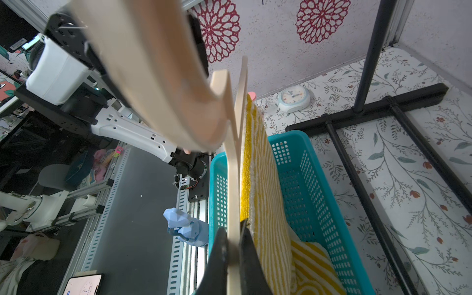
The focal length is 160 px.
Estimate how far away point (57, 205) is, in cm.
78.1
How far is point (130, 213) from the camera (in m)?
0.625
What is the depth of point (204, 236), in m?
0.439
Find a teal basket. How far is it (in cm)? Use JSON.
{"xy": [313, 216], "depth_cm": 39.2}
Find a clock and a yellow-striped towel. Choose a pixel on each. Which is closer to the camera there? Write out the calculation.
Clock: at (294, 96), depth ≈ 58.0 cm
Yellow-striped towel: at (299, 271), depth ≈ 32.3 cm
Depths: 32.3 < 58.0
Closer to the camera: yellow-striped towel
